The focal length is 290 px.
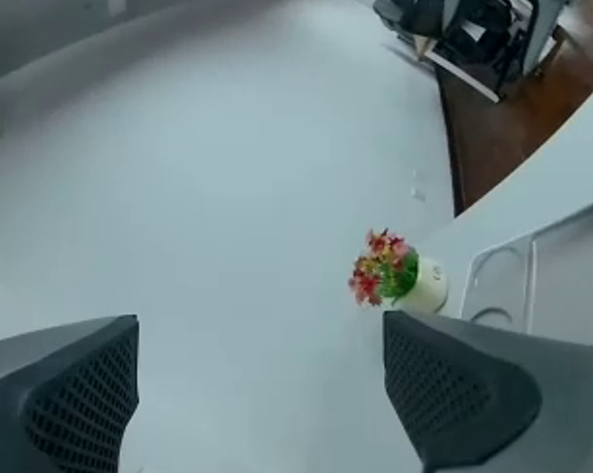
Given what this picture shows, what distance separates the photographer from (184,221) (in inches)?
43.40

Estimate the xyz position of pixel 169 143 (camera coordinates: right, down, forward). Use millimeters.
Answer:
(-593, -418, 1223)

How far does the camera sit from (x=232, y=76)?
5.400 feet

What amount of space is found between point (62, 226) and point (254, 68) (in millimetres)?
1583

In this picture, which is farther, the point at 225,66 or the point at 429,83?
the point at 429,83

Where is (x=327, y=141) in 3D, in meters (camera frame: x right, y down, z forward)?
(0.196, -0.562, 1.698)

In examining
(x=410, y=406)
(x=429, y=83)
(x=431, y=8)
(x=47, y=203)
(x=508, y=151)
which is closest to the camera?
(x=410, y=406)

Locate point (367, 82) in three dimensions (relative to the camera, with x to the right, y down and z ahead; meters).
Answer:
(0.680, -1.351, 2.360)

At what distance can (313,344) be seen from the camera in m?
1.108

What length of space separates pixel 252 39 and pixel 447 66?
5.209ft

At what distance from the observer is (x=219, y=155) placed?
4.329ft

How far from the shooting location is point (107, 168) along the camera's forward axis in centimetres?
103.7

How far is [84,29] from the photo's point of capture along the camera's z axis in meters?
1.176

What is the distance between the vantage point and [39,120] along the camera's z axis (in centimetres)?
96.3

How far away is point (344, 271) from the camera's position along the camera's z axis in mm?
1318

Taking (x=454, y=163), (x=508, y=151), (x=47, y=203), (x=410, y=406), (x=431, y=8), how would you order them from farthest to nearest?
(x=454, y=163), (x=508, y=151), (x=431, y=8), (x=47, y=203), (x=410, y=406)

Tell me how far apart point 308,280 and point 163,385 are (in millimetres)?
656

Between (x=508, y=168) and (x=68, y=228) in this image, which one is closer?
(x=68, y=228)

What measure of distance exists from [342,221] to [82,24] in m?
1.979

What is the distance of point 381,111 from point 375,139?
1.442 feet

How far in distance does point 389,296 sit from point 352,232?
83.7 centimetres

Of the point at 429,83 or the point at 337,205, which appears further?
the point at 429,83

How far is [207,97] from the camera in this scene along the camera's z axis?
4.821ft
